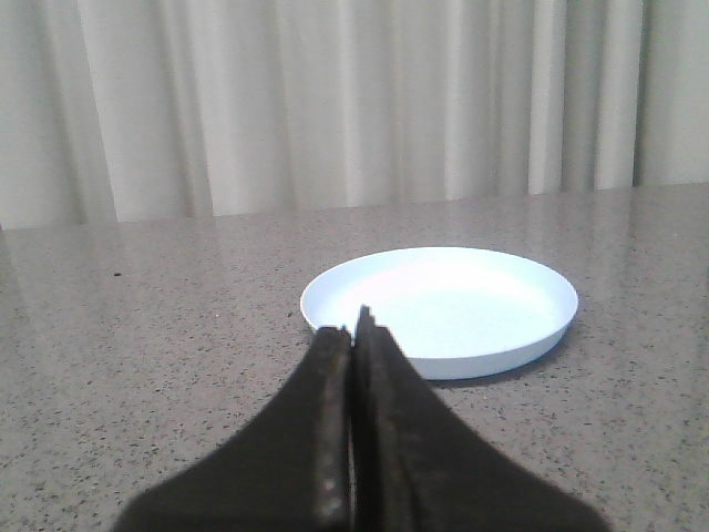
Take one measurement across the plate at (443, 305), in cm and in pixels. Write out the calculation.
Actual size ≈ 17.4 cm
Edge pixels: (301, 313), (576, 313)
Size in pixels = 576 − 301 = 275 px
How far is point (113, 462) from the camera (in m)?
0.262
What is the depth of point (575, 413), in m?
0.271
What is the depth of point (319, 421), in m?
0.076
